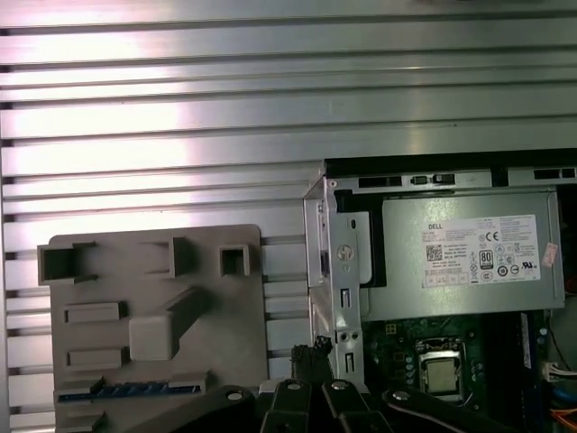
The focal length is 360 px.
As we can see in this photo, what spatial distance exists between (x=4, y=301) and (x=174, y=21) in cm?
34.8

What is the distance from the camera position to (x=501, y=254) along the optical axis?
8.99 inches

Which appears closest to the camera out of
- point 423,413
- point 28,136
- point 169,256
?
point 423,413

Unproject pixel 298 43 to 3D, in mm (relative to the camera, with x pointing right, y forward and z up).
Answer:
(11, 388, 193)

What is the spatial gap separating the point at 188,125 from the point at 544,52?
408 millimetres

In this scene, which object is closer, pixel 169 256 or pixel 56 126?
pixel 169 256

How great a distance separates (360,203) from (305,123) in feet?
0.649

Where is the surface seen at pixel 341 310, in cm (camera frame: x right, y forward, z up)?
(3.1, 21.0, -5.3)

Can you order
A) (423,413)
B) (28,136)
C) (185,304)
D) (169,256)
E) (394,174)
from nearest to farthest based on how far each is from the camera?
(423,413), (394,174), (185,304), (169,256), (28,136)

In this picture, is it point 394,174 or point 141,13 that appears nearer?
point 394,174

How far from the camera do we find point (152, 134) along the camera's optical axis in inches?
14.95

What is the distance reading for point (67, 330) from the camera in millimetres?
362

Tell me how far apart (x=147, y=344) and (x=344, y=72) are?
328 mm

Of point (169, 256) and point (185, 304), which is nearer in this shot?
point (185, 304)

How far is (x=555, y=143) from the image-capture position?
15.64 inches

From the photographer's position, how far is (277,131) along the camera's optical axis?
38.5 centimetres

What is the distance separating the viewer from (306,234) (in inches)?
14.81

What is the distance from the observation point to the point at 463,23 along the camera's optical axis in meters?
0.397

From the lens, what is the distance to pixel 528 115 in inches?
15.64

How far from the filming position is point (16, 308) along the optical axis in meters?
0.369

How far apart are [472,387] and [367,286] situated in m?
0.246

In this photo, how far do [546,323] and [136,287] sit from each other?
43.5 cm

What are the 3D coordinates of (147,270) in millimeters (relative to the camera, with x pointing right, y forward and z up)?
(-146, 368, -52)
